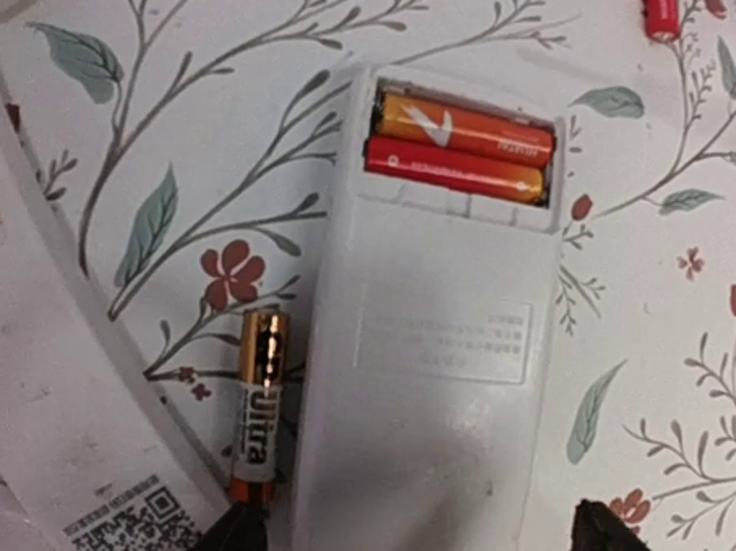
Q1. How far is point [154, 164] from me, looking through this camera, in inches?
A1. It's about 5 inches away.

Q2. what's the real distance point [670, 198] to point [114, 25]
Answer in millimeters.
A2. The distance is about 162 millimeters.

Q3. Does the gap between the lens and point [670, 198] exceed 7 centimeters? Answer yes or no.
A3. Yes.

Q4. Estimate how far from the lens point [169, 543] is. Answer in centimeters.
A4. Looks like 10 centimeters.

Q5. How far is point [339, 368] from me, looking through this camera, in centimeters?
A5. I'd estimate 11 centimeters.

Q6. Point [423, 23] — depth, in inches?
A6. Looks like 5 inches.

